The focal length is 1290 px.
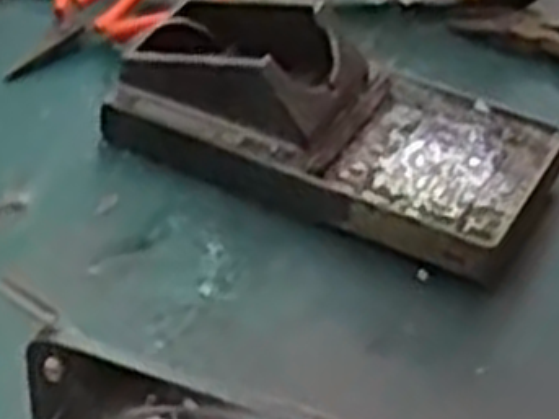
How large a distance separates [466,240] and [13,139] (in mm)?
177

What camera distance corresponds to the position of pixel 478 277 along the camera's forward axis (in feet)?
1.462

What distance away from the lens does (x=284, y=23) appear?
50.1 centimetres

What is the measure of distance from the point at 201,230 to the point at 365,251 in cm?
5.9

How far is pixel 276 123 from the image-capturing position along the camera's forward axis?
46.5cm

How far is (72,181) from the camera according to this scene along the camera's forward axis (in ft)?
1.560

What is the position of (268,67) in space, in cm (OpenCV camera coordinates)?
(-0.4, -5.0, 45.7)

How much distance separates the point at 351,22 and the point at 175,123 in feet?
0.391

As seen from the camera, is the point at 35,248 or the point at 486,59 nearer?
the point at 35,248

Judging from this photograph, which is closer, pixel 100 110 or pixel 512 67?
pixel 100 110

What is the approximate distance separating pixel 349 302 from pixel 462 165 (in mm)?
75

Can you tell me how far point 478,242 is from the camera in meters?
0.454

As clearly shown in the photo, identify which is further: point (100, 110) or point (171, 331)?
point (100, 110)

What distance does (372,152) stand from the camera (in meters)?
0.492

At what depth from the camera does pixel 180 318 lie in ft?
1.414

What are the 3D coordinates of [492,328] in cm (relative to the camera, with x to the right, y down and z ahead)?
(7.1, 4.0, 43.2)

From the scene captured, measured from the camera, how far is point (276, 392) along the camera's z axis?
1.363ft

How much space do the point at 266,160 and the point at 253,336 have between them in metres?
0.069

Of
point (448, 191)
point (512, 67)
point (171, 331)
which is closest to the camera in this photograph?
point (171, 331)

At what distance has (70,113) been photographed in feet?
1.650

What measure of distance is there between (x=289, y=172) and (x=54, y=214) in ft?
0.280

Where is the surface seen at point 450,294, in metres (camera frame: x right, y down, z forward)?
(0.058, 0.029, 0.443)

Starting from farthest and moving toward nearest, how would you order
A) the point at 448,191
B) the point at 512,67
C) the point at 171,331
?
the point at 512,67
the point at 448,191
the point at 171,331
